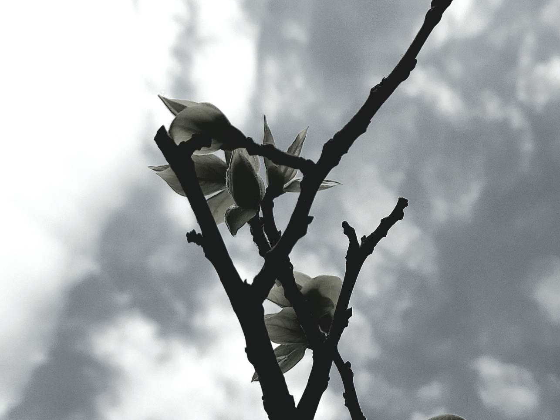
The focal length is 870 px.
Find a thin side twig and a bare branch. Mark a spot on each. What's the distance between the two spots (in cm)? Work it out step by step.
Thin side twig: pixel (342, 307), depth ≈ 35.8 cm
Bare branch: pixel (233, 285), depth ≈ 32.2 cm
Offset across the image ≈ 4.3 cm
Depth offset = 35.8 - 32.2 = 3.6 cm
Straight-line distance = √(offset across the image² + depth offset²) = √(4.3² + 3.6²) = 5.6 cm
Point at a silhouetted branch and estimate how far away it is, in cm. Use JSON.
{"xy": [352, 134], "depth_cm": 31.6}
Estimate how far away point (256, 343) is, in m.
0.319
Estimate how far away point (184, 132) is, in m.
0.325
